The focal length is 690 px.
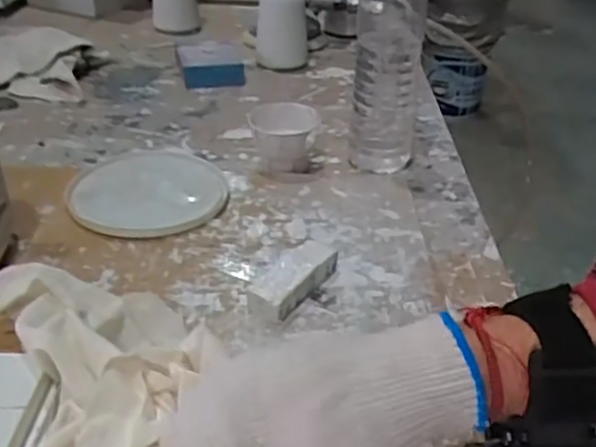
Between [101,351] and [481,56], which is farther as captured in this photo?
[481,56]

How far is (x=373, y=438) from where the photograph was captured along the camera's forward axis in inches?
10.01

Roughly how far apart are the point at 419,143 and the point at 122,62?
381 millimetres

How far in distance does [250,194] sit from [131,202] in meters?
0.097

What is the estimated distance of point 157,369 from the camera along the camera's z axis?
1.130 ft

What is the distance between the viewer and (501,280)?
1.631 ft

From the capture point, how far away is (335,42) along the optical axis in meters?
0.957

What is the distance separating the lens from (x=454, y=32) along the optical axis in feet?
8.114

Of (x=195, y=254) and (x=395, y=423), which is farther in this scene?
(x=195, y=254)

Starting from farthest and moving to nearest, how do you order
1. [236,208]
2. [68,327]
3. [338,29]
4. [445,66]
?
[445,66] → [338,29] → [236,208] → [68,327]

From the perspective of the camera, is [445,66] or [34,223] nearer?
[34,223]

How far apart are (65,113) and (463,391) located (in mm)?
584

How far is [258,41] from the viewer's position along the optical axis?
0.908 meters

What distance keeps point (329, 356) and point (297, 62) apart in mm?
701

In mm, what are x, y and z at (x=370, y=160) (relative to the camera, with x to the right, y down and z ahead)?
(66, -57, 628)

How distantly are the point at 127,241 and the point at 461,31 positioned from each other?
2.208 metres

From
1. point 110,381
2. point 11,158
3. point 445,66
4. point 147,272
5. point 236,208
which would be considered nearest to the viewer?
point 110,381

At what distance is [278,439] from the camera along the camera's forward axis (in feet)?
0.831

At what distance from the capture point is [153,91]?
0.782 m

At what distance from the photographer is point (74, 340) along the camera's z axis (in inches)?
14.28

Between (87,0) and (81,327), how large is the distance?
752mm

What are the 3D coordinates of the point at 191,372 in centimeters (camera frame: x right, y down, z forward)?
(-5.1, 7.1, 33.6)

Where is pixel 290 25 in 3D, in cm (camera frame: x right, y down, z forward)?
(-1.0, -24.9, 87.6)
